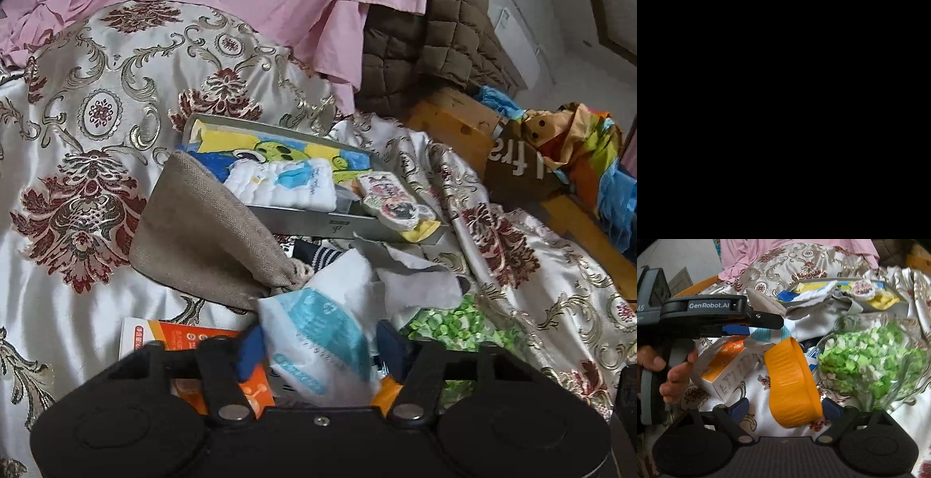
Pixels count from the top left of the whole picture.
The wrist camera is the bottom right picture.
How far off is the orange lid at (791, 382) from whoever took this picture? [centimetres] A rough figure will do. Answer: 14 centimetres, roughly.
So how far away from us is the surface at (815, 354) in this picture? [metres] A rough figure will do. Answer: The camera is 0.18 metres from the surface at (815, 354).
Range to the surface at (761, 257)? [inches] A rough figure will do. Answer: Its depth is about 23 inches.
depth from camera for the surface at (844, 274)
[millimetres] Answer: Around 423 millimetres.
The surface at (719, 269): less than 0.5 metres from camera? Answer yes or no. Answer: no
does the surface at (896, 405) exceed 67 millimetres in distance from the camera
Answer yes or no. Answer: yes
